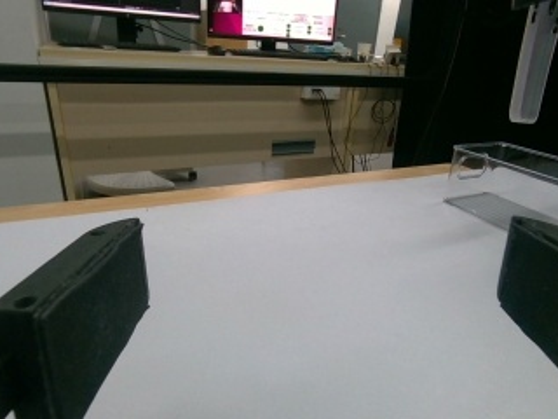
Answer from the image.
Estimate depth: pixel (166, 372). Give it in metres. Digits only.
0.210

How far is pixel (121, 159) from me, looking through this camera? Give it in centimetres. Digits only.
139.5

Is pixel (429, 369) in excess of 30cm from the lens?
Nope.

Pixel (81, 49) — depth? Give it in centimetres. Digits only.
120.9

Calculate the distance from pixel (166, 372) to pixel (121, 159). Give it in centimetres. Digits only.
132.3

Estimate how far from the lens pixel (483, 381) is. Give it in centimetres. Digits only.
21.8

